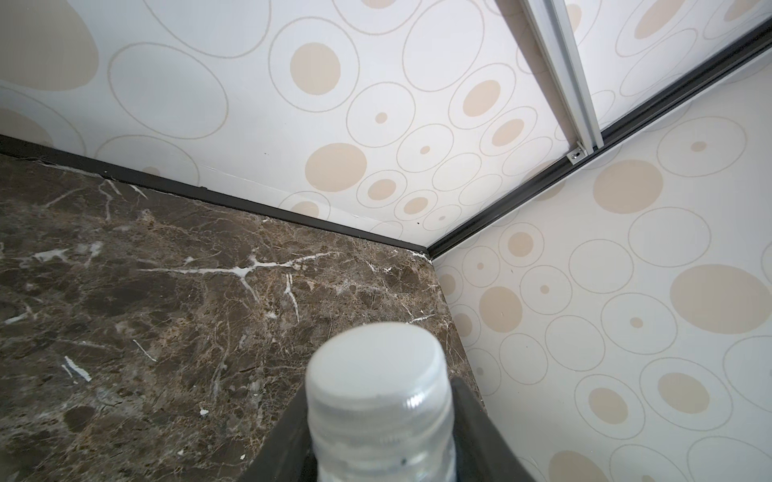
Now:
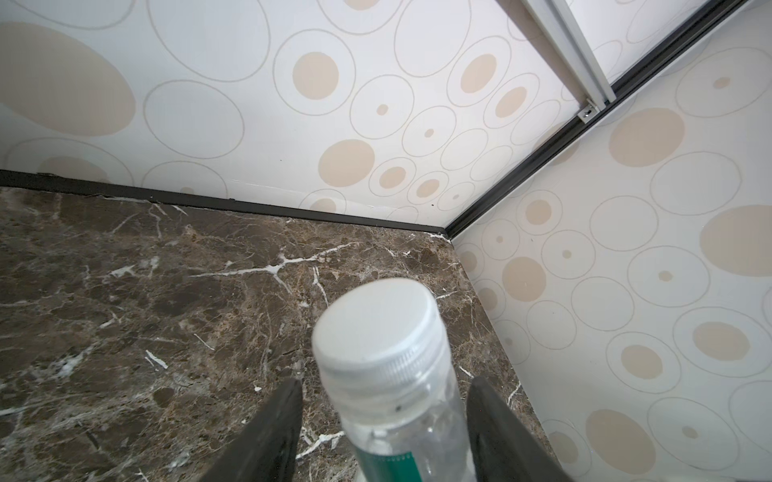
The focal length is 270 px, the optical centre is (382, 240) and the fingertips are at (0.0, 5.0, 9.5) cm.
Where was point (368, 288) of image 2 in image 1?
[375, 327]
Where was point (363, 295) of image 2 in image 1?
[369, 333]
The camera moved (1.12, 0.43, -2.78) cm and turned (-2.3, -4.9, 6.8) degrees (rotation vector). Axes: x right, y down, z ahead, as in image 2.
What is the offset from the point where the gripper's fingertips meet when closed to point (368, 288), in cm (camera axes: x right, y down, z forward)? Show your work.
Same point in image 1: (375, 327)
Lens distortion: small
Corrected for the turn = (375, 327) rotated by (2.3, 4.9, -6.8) degrees = (408, 314)
Disparity in x = 408 - 368 = 40 px
Pixels from centre = 408 - 382 = 26 px
Depth = (focal length * move right - pixels from centre * move ahead) / disparity = (270 * 1.12 - 26 * (-2.78)) / 40 = (302.4 - (-72.28)) / 40 = 374.68 / 40 = 9.4 cm
Right of the camera ≈ -0.5 cm
Down from the camera ≈ 1.5 cm
Offset = (right, down, depth) - fingertips = (-0.5, 1.5, 9.4) - (0.0, 5.0, 9.5) = (-0.5, -3.5, -0.1) cm
Between the fingers? no
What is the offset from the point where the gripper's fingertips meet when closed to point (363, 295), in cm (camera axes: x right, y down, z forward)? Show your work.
Same point in image 1: (369, 333)
Lens distortion: small
Corrected for the turn = (369, 333) rotated by (2.3, 4.9, -6.8) degrees = (402, 321)
Disparity in x = 402 - 363 = 39 px
Pixels from centre = 402 - 382 = 20 px
Depth = (focal length * move right - pixels from centre * move ahead) / disparity = (270 * 1.12 - 20 * (-2.78)) / 39 = (302.4 - (-55.6)) / 39 = 358 / 39 = 9.2 cm
Right of the camera ≈ -0.7 cm
Down from the camera ≈ 1.7 cm
Offset = (right, down, depth) - fingertips = (-0.7, 1.7, 9.2) - (0.0, 5.0, 9.5) = (-0.7, -3.3, -0.3) cm
Between the fingers? no
